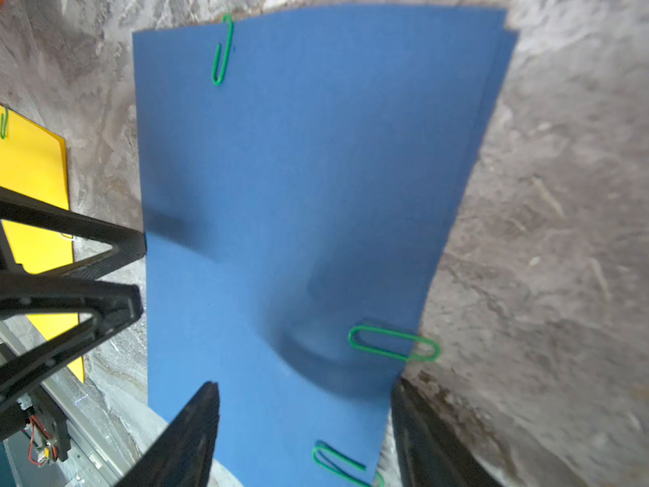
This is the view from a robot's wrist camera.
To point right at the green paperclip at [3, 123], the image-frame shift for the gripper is up.
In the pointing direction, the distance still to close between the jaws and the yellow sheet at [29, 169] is 155 mm.
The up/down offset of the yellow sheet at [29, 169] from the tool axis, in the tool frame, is 38 mm up.
